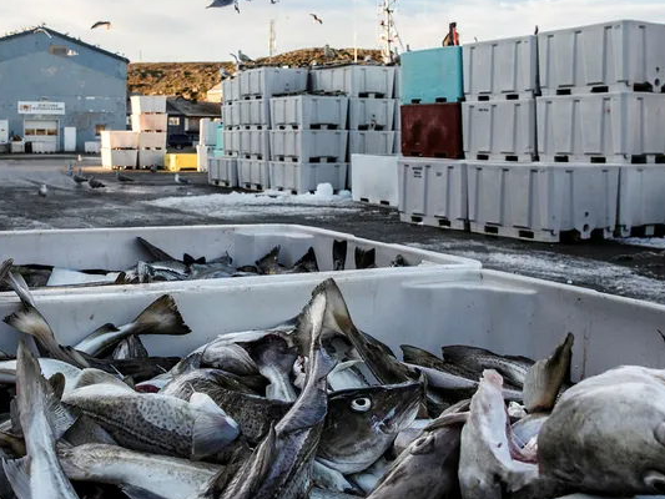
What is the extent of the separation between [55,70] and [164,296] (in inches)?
2447

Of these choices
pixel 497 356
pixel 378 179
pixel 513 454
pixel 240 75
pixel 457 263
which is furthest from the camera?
pixel 240 75

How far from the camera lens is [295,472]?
2150 mm

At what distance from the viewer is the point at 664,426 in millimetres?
1642

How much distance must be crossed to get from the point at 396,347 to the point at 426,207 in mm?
11441

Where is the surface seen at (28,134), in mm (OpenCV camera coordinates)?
(-21480, -8156, 61474)

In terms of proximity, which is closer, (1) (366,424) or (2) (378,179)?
(1) (366,424)

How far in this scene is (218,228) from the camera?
20.3ft

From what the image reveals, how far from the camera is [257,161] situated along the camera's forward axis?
22.9 metres

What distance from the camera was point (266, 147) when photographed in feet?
73.3

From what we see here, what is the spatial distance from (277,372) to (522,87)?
1172 cm

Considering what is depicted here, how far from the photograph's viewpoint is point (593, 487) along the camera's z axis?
1.72 m

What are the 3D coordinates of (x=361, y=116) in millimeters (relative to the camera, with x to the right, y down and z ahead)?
(685, -3238, 21761)

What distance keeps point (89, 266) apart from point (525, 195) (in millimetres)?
8896

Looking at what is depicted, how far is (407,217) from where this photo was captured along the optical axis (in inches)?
631

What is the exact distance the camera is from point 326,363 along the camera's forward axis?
299 centimetres

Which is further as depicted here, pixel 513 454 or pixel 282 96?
pixel 282 96

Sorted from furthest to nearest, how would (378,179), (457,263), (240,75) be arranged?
(240,75), (378,179), (457,263)

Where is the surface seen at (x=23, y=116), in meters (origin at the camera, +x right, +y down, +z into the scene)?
(-21.67, -9.32, 61.02)

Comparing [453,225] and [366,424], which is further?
[453,225]

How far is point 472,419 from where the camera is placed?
6.80 feet

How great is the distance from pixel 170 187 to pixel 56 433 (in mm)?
23395

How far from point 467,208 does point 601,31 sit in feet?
11.2
